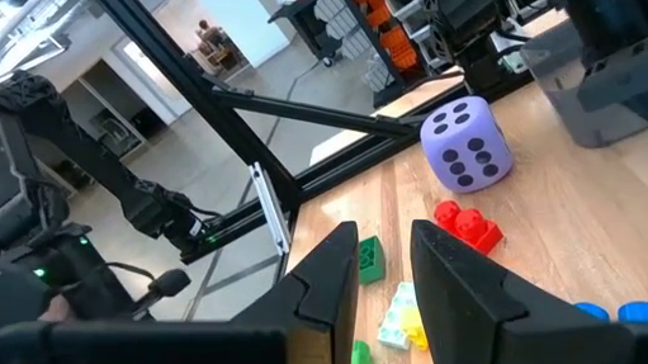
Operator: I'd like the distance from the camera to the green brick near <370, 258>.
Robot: About 45.5 cm.
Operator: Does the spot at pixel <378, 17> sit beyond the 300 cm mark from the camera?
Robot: No.
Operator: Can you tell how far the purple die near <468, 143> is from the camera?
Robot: About 41.8 cm.
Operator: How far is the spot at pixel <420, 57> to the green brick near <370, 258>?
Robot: About 219.3 cm.
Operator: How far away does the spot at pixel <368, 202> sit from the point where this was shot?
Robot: About 58.2 cm.
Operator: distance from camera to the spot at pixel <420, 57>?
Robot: About 241.3 cm.
